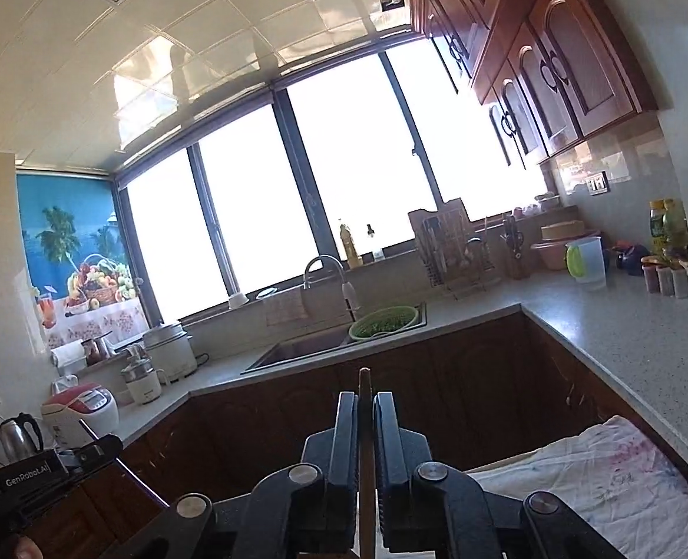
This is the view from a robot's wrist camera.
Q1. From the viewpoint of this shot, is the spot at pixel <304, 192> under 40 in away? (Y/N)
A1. N

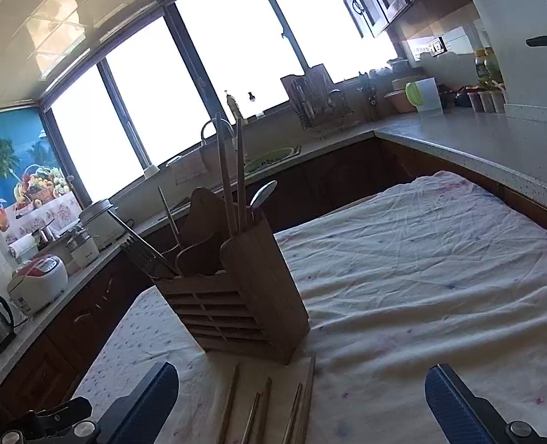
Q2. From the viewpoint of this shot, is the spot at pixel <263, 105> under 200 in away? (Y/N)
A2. Y

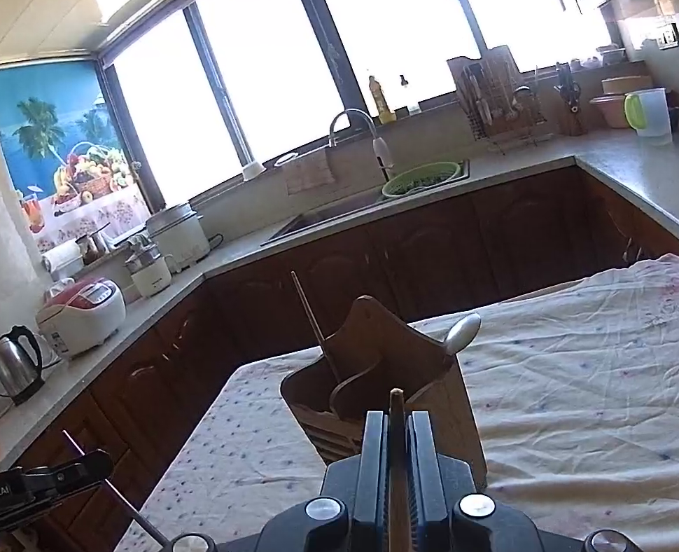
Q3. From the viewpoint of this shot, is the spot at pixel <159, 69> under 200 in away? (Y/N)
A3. Y

